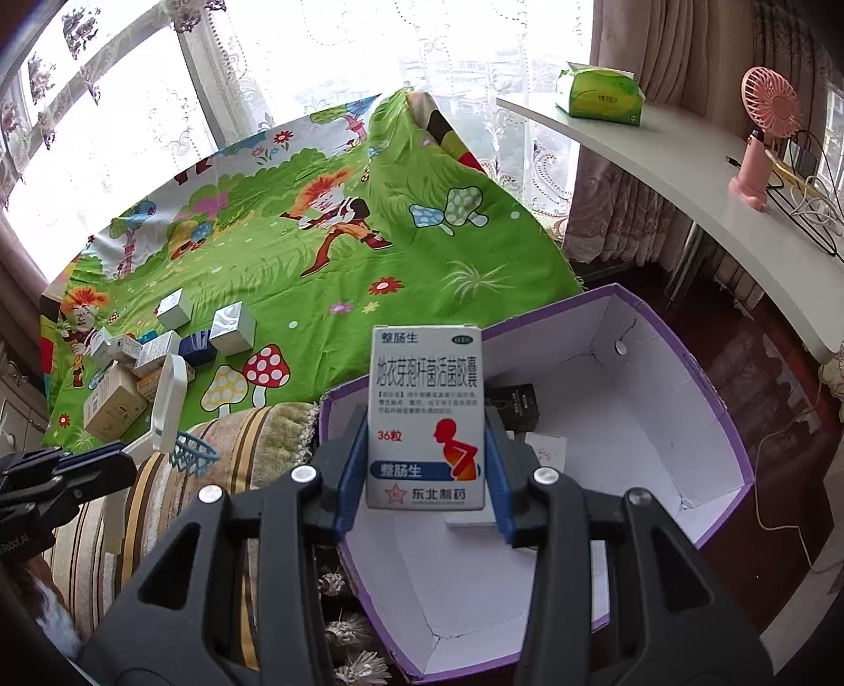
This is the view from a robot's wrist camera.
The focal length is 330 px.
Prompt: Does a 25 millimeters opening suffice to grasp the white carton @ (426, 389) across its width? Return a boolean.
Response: false

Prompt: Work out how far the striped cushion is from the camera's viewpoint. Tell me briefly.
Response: About 193 millimeters from the camera.

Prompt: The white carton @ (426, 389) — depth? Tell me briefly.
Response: Its depth is about 111 millimeters.

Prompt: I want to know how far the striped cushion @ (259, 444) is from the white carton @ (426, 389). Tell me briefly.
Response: Approximately 154 millimeters.

